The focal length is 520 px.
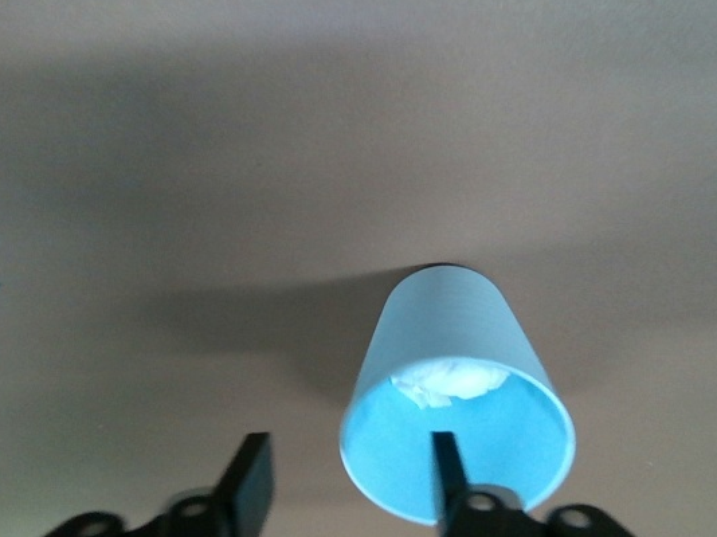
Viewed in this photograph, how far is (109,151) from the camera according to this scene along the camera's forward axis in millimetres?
226

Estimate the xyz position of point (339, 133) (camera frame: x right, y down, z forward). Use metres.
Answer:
(-0.008, -0.055, 0.211)

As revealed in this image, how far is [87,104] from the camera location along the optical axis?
0.217 m

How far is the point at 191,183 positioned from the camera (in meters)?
0.229

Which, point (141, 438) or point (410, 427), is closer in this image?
point (410, 427)

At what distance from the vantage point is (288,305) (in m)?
0.253

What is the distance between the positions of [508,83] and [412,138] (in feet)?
0.138

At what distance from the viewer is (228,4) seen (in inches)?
7.60

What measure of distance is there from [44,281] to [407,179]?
18.6 cm

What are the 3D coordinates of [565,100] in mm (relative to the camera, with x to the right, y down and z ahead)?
(80, -65, 195)

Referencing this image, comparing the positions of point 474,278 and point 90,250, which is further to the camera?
point 90,250

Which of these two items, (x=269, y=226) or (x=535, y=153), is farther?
(x=269, y=226)

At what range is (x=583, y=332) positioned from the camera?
24.3 centimetres

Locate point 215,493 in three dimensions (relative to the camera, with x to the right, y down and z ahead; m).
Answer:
(-0.034, 0.053, 0.124)

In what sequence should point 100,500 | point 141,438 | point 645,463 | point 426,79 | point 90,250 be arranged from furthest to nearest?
point 100,500, point 141,438, point 645,463, point 90,250, point 426,79

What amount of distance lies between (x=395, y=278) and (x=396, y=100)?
0.262 ft

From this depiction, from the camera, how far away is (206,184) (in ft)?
0.749

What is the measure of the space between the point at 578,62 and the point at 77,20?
0.190 meters

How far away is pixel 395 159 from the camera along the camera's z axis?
0.214 meters

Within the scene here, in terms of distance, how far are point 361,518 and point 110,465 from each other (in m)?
0.157

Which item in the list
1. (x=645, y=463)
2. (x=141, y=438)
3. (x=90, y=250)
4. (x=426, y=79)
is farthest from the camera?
(x=141, y=438)

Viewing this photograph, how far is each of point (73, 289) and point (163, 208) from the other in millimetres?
71

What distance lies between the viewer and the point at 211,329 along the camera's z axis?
26.5 cm
